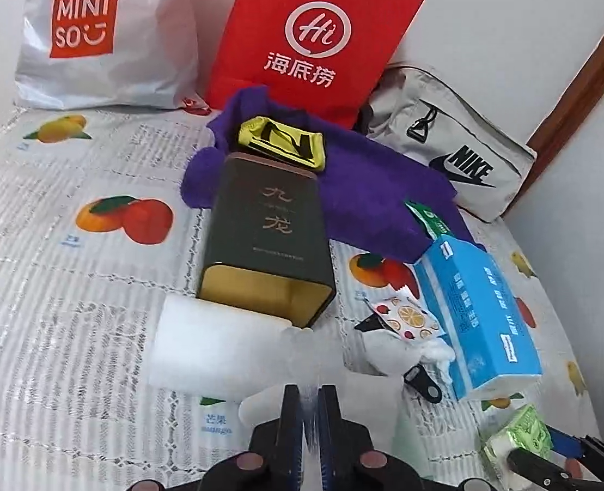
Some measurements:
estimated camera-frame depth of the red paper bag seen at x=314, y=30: 37.9 cm.
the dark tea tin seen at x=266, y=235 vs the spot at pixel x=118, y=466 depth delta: 7.2 cm.
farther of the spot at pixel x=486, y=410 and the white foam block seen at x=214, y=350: The spot at pixel x=486, y=410.
